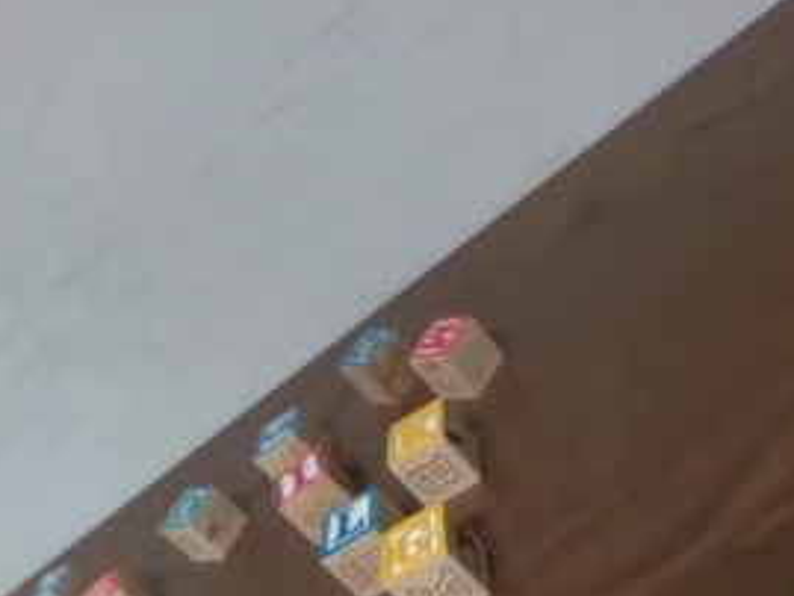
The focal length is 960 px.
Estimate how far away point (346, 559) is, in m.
0.396
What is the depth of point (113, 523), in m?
0.656
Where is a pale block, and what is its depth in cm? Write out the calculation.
Location: (456, 358)
Edge pixels: (429, 330), (483, 384)
Size in the image = sqrt((483 - 429)**2 + (384 - 330)**2) = 76 px
Physical size ~ 3.8 cm
Depth = focal length * physical size / size in the image = 960 * 3.8 / 76 = 48.0 cm
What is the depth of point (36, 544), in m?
0.683
